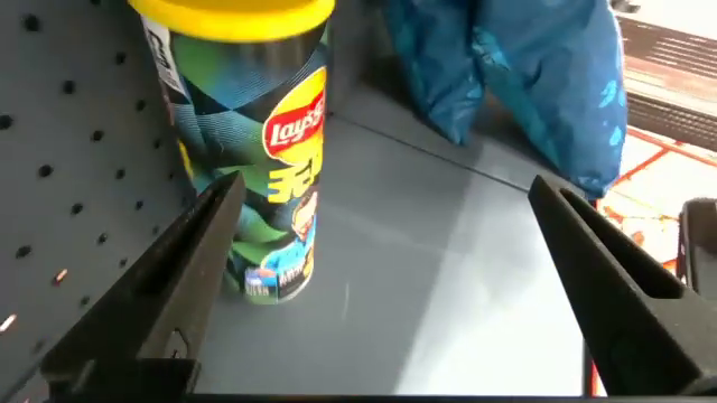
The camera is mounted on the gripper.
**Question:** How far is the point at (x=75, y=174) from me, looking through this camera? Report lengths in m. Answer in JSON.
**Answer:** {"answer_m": 0.156}

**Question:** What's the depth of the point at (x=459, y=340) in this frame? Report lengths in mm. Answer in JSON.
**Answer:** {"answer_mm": 257}

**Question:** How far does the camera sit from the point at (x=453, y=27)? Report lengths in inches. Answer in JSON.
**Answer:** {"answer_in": 13.2}

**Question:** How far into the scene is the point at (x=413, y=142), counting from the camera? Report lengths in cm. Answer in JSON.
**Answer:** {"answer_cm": 38.7}

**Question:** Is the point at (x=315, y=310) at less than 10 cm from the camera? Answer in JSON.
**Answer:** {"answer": false}

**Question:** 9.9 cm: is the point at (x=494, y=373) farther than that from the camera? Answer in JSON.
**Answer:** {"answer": true}

